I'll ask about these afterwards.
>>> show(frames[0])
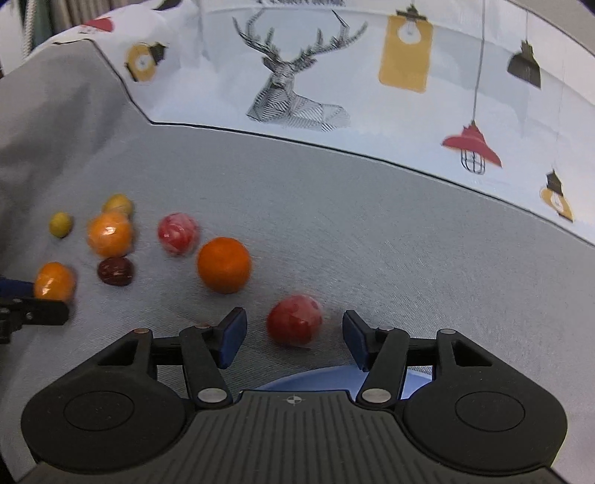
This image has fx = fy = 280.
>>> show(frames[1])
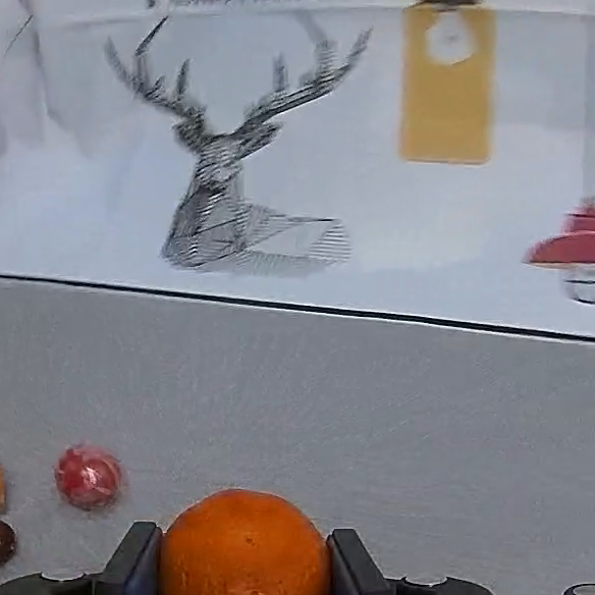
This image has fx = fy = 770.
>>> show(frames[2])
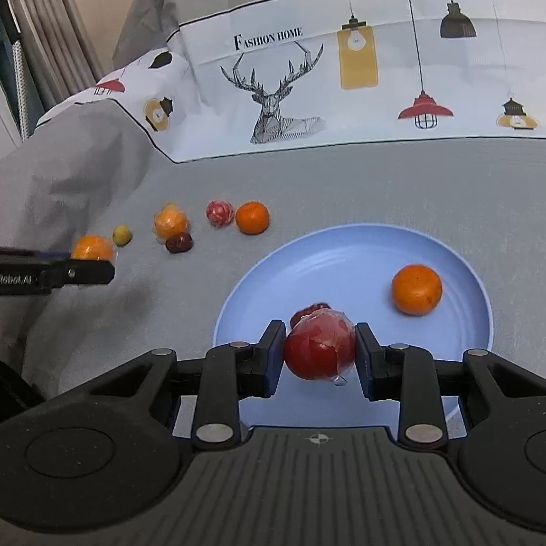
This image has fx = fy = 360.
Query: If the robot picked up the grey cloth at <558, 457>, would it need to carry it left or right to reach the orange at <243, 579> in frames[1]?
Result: Left.
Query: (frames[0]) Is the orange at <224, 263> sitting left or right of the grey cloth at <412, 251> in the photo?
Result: Left.
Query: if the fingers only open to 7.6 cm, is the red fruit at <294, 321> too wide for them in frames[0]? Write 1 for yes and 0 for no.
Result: 0
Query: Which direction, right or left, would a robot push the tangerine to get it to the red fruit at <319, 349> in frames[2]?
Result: Left.
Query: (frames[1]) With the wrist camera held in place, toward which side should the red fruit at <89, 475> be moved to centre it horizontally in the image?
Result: Right.
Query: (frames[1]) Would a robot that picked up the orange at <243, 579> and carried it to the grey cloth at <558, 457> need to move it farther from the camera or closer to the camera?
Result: Farther.
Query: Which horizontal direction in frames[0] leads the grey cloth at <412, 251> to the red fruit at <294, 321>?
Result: Left.
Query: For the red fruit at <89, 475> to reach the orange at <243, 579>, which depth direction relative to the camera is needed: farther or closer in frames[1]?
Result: Closer.
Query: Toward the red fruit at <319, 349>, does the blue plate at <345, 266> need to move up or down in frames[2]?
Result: Down.
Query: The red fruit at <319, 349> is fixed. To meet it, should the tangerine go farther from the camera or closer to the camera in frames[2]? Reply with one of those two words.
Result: Closer.
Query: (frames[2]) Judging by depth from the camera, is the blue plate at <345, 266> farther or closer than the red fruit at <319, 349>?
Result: Farther.
